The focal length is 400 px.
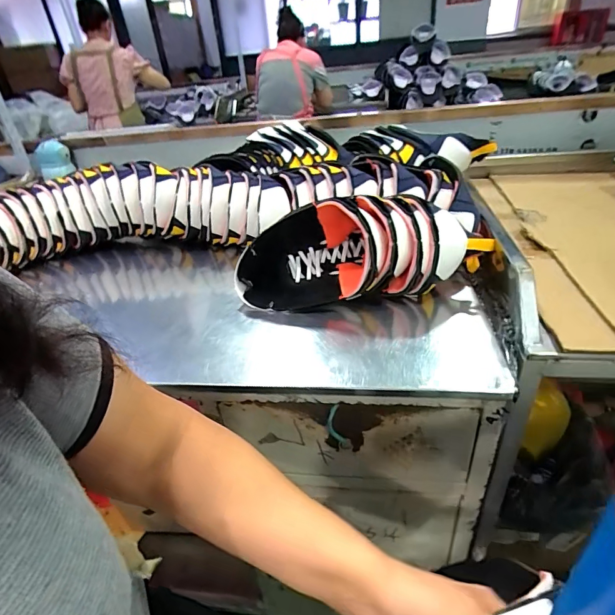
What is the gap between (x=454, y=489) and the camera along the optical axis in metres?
0.564

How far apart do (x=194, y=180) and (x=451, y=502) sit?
714 mm

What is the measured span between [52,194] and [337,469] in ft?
2.591

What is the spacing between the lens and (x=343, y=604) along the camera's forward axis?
0.964 ft

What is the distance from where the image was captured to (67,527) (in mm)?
206

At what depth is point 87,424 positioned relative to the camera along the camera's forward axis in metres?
0.271

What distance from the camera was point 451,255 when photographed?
22.42 inches

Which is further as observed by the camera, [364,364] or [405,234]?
[405,234]

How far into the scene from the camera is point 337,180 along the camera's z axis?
710mm

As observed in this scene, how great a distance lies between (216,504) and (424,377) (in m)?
0.275

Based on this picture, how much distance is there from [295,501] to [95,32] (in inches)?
108.10

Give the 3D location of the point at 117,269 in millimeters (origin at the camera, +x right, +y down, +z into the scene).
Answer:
(-422, -84, 891)

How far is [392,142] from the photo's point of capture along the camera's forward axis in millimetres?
845

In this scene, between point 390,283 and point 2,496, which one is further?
point 390,283

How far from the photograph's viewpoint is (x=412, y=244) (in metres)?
0.583

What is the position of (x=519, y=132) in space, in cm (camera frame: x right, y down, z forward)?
(53.4, -44.2, 101.1)

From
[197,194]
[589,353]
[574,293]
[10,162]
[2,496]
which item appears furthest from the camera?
[10,162]

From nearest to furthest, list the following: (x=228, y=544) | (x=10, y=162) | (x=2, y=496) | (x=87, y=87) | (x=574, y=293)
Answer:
(x=2, y=496)
(x=228, y=544)
(x=574, y=293)
(x=10, y=162)
(x=87, y=87)

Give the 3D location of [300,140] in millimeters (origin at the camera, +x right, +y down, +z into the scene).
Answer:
(-15, -369, 889)

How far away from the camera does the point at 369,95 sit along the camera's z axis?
245.3 cm

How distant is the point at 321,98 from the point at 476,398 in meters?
2.256

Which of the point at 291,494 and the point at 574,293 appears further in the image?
the point at 574,293

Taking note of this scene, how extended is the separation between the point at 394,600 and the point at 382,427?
0.800 ft
